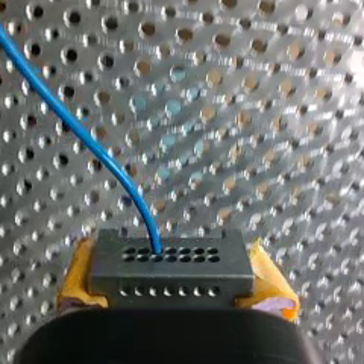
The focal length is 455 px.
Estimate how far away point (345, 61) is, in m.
0.248
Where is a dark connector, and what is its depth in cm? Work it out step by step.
Pixel: (172, 263)
Edges: (89, 266), (252, 270)
Apparent size = sqrt((252 - 89)^2 + (270 - 266)^2) = 163 px
Real size: about 4.1 cm
Distance = focal length * real size / apparent size = 455 * 4.1 / 163 = 11.4 cm
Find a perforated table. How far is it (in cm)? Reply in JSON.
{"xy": [358, 152], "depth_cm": 26.2}
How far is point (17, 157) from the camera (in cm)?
26.6
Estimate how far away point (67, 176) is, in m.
0.270
